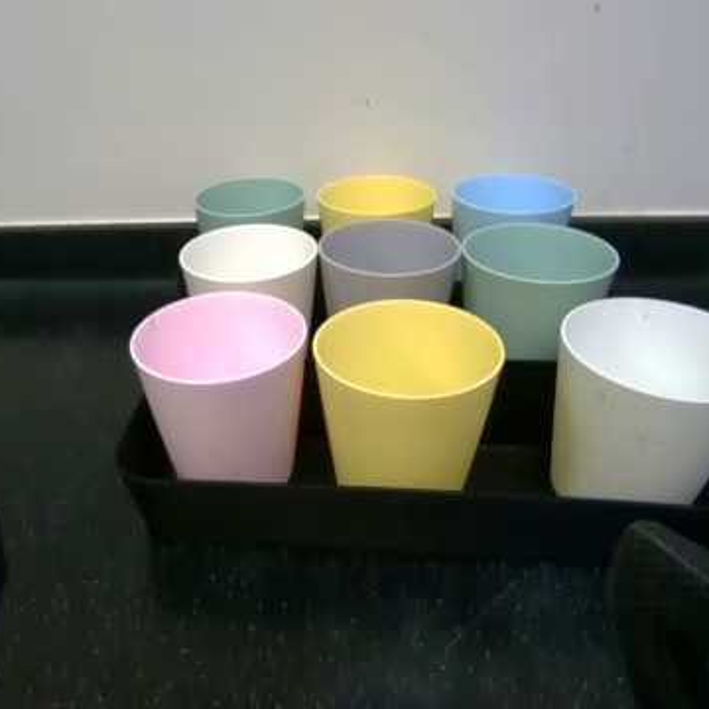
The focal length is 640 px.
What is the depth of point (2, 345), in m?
0.470
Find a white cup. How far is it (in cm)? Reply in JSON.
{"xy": [652, 396], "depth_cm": 23.4}
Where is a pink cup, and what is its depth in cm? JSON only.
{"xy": [223, 385], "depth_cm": 24.9}
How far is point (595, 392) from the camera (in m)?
0.250
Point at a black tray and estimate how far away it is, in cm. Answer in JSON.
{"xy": [448, 516], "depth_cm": 26.3}
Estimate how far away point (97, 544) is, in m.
0.300
